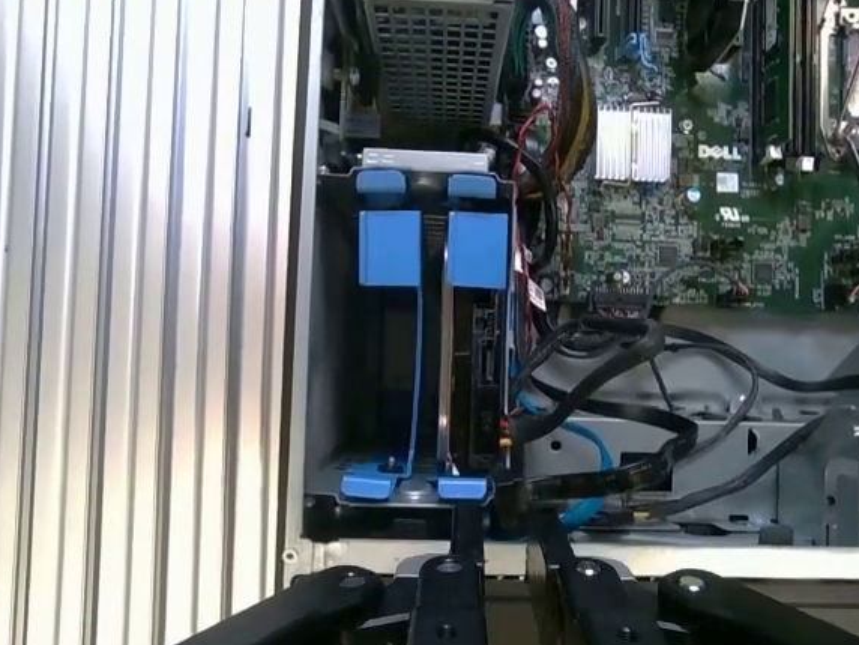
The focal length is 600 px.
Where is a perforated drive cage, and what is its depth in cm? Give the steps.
Location: (440, 48)
Opposite edges: (381, 59), (501, 64)
Size in the image = √((501 - 381)² + (64 - 59)²) = 120 px
True size ≈ 4.9 cm
Distance from the camera = focal length · true size / size in the image = 600 · 4.9 / 120 = 24.5 cm
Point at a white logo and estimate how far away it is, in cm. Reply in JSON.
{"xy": [727, 154], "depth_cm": 35.2}
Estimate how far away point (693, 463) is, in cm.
26.5
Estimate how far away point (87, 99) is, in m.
0.356
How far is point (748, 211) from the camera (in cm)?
35.2
